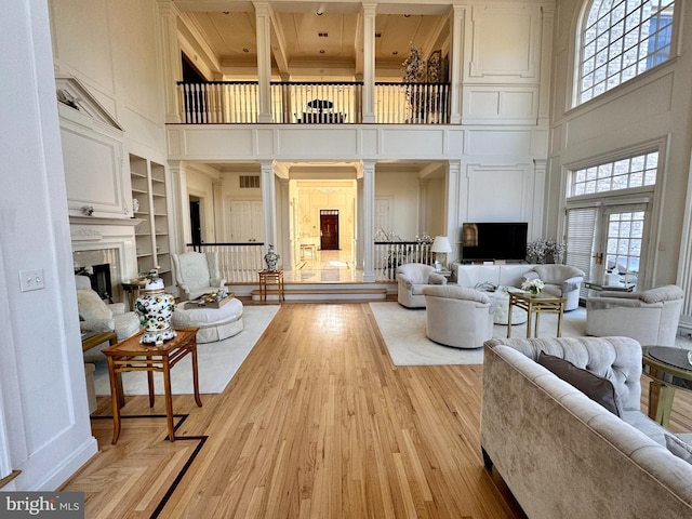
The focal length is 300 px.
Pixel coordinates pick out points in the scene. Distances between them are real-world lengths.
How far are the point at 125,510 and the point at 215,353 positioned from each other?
2.03m

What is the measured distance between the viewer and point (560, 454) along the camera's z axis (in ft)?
3.74

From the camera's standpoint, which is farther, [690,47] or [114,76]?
[114,76]

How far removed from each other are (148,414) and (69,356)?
0.90 m

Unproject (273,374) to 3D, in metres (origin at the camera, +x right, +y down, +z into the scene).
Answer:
(-0.73, 1.16, 3.04)

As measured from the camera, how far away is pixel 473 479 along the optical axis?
176cm

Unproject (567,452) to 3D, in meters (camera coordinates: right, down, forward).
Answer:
(0.81, 0.71, 1.11)

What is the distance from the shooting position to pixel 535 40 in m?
6.04

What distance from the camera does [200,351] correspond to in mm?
3592

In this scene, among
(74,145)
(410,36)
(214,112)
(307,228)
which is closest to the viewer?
(74,145)

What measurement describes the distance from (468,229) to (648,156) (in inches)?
110

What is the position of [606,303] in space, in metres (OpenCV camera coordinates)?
(3.19, 0.54, 3.71)

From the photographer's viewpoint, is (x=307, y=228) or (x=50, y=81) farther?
(x=307, y=228)

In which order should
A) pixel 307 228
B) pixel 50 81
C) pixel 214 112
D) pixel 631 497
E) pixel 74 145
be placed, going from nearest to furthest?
pixel 631 497
pixel 50 81
pixel 74 145
pixel 214 112
pixel 307 228

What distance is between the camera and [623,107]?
4609 mm

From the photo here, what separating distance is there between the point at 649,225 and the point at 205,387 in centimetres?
601

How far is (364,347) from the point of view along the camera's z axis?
3.70 metres

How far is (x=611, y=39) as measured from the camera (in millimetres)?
4914

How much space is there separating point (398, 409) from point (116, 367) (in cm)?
207

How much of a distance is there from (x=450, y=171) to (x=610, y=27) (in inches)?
126

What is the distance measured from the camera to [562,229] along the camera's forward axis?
6.00 meters

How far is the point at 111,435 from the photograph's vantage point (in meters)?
2.17

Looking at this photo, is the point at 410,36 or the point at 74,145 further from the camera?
the point at 410,36
